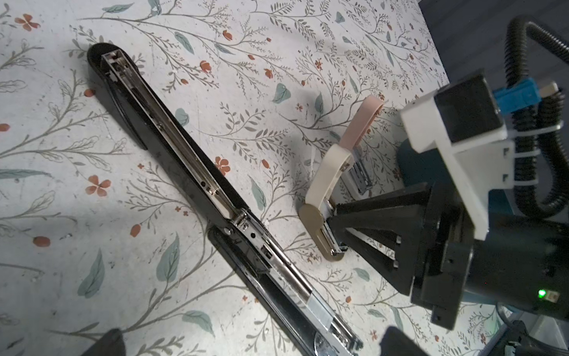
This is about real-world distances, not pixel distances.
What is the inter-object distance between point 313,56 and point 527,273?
0.298 metres

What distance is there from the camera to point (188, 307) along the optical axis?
17.0cm

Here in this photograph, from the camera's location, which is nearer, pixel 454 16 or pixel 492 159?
pixel 492 159

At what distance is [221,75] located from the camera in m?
0.254

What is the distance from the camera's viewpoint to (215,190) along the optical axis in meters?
0.183

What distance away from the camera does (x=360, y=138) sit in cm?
29.3

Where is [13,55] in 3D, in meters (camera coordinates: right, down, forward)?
(-0.174, -0.074, 0.151)

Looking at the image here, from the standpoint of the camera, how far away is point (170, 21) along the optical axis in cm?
23.6

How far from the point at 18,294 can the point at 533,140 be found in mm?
297

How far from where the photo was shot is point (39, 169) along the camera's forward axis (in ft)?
0.463

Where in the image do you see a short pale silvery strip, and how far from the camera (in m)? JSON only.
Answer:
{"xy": [316, 309], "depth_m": 0.199}

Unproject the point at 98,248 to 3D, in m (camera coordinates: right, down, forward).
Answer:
(-0.115, 0.041, 0.148)

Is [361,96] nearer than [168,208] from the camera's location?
No

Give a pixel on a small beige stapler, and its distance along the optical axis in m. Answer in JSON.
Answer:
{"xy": [322, 185], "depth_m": 0.232}

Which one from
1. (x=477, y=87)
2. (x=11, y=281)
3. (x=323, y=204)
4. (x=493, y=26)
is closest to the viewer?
(x=11, y=281)

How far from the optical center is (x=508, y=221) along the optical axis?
0.190m

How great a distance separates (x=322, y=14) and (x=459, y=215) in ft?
1.123

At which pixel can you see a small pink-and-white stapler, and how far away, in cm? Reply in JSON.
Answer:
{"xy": [361, 121], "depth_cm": 28.1}

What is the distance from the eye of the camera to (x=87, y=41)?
0.183m

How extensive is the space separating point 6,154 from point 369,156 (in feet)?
1.188
